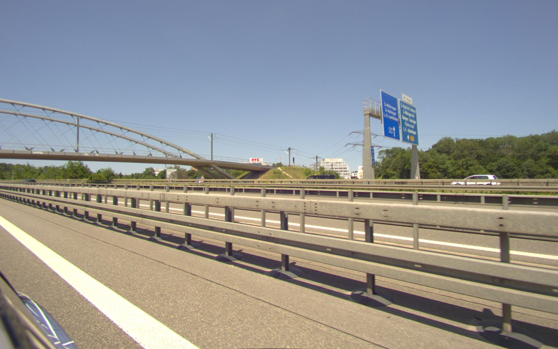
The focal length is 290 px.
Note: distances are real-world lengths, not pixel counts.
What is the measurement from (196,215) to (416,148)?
3306 centimetres

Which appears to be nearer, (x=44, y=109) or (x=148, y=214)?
(x=148, y=214)

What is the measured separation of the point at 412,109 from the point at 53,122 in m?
66.7

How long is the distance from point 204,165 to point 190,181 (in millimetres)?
32442

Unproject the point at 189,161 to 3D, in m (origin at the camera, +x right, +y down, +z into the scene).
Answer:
(-19.54, -2.74, 66.19)

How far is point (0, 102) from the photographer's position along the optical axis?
4713cm

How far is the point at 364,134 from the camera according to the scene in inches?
1114

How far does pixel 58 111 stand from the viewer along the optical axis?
51488mm

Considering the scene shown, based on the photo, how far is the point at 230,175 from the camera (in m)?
74.8

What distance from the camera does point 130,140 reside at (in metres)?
67.8

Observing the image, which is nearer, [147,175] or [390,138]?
[390,138]

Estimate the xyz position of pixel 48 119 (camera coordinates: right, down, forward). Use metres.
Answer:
(-45.36, -10.52, 58.31)

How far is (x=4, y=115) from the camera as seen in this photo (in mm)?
54892

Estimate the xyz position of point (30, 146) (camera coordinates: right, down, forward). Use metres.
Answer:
(-40.92, -4.46, 48.62)

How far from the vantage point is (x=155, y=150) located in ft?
234

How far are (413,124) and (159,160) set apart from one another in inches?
1943

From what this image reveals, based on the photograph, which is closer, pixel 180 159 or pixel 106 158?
pixel 106 158

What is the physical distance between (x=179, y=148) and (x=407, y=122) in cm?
4865

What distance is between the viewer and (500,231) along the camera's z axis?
8.67 ft

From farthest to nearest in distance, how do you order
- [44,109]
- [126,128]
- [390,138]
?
[126,128]
[44,109]
[390,138]

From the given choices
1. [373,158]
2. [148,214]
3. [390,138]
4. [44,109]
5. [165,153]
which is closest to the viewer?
[148,214]

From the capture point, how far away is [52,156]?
5043cm

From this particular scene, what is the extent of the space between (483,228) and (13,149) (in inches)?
2483
